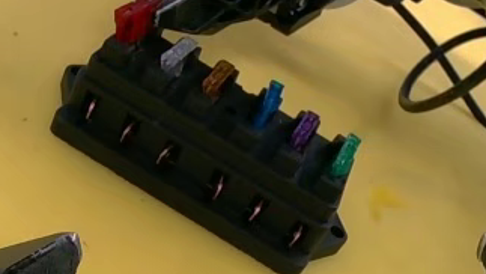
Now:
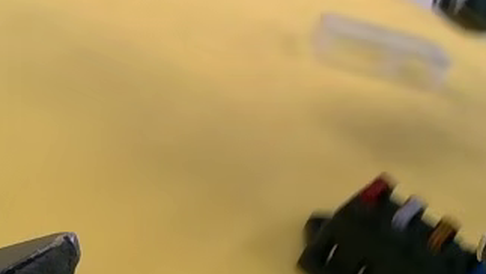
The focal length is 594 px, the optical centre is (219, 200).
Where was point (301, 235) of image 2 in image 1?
[57, 91]
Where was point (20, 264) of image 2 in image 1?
on the gripper
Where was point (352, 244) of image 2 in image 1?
[115, 96]
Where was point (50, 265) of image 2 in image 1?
on the gripper
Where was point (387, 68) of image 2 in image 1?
out of view
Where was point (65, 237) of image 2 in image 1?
on the gripper
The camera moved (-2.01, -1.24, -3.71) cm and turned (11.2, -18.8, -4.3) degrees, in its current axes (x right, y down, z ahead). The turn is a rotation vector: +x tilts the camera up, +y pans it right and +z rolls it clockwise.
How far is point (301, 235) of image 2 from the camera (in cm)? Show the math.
Match in image 1: (57, 91)
Lens distortion: small
Corrected for the turn = (57, 91) rotated by (-11.2, 18.8, 4.3) degrees = (261, 207)
Parallax in x = 261 - 301 = -40 px
Pixels from centre = 261 - 219 = 42 px
Depth = (focal length * move right - pixels from centre * move ahead) / parallax = (594 * (-2.01) - 42 * (-3.71)) / (-40) = (-1193.94 - (-155.82)) / (-40) = -1038.12 / (-40) = 26.0 cm
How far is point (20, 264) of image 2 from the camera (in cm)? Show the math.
Match in image 1: it moves with the camera, so can't triangulate
Depth by eye ≈ 7.9 cm
